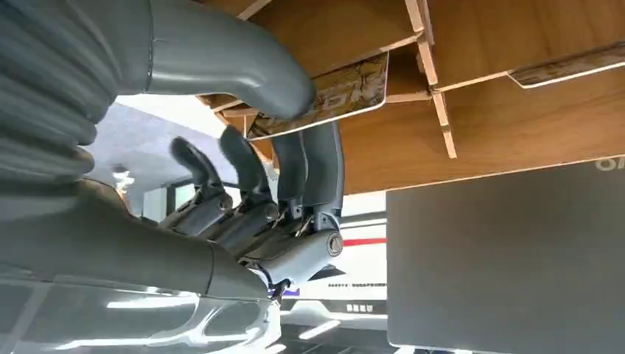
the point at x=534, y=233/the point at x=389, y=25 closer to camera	the point at x=389, y=25
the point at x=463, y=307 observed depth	8.5 inches
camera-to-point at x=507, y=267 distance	8.4 inches
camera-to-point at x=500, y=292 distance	8.2 inches
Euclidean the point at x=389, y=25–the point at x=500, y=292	7.3 inches
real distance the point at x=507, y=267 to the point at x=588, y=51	5.9 inches
